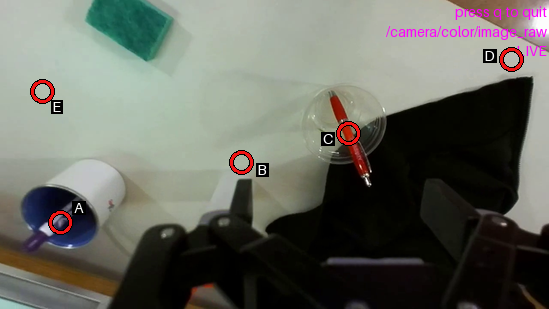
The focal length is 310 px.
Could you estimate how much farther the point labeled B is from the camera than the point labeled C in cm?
7.0 centimetres
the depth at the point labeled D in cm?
38.7 centimetres
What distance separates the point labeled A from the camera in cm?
39.8 centimetres
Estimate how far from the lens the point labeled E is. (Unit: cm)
42.5 centimetres
